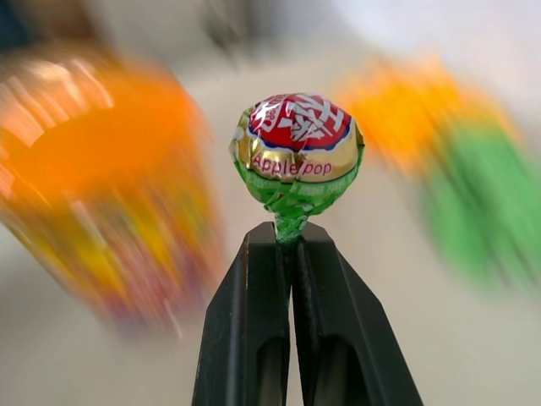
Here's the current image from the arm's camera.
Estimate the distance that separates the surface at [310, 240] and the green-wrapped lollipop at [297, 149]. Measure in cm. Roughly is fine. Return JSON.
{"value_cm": 2}
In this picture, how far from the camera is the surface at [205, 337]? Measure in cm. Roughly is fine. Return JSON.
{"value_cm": 6}
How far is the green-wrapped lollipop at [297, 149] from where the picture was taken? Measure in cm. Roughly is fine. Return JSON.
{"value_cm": 7}
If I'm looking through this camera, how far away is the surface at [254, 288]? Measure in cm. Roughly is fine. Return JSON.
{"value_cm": 7}
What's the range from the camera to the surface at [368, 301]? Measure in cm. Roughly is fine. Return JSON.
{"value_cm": 7}
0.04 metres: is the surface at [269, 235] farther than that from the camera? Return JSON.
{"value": true}
